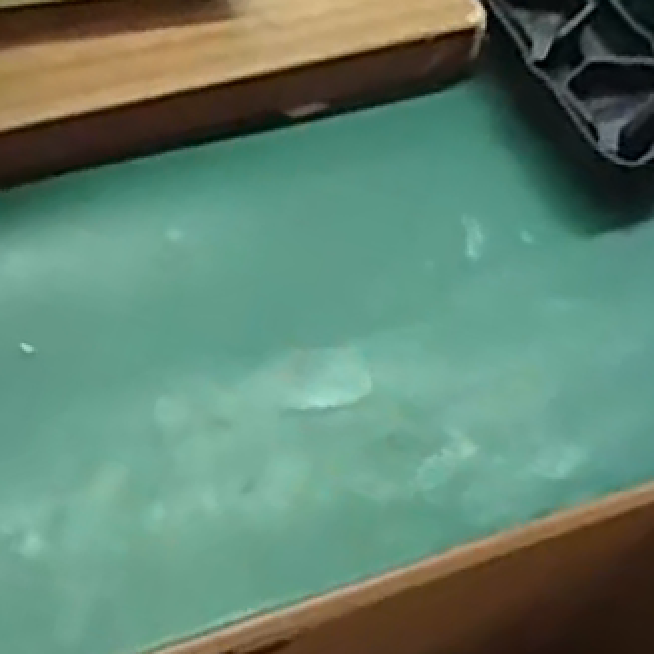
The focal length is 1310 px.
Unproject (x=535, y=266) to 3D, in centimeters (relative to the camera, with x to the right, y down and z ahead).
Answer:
(7.6, -2.3, 49.6)

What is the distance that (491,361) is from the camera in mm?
468

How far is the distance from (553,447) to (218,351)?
116 mm

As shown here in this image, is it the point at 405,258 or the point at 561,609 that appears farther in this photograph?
the point at 561,609

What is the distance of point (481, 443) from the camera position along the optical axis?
17.65 inches

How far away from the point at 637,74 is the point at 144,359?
231mm

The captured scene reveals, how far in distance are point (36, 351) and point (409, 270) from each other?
0.457ft

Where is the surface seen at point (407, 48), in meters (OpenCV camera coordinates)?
(0.032, -0.110, 0.521)

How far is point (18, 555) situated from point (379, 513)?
4.49 inches

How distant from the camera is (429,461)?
1.445 ft

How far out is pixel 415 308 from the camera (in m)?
0.47

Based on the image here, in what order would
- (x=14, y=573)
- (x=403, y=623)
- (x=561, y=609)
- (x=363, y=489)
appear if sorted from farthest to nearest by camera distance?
1. (x=561, y=609)
2. (x=403, y=623)
3. (x=363, y=489)
4. (x=14, y=573)

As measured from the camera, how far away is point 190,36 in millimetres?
501

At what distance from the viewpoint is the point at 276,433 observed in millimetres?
436

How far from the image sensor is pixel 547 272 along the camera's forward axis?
1.626 feet

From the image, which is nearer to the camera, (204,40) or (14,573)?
(14,573)

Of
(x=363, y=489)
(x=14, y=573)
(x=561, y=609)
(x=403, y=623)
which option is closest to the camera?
(x=14, y=573)

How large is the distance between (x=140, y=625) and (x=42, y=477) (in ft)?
0.18

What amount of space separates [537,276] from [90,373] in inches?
6.66

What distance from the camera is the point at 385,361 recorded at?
0.46 metres

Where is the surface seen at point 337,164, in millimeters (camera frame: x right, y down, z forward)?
(4, -62, 503)

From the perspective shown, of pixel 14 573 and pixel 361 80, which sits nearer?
pixel 14 573

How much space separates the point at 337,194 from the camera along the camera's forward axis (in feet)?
1.63
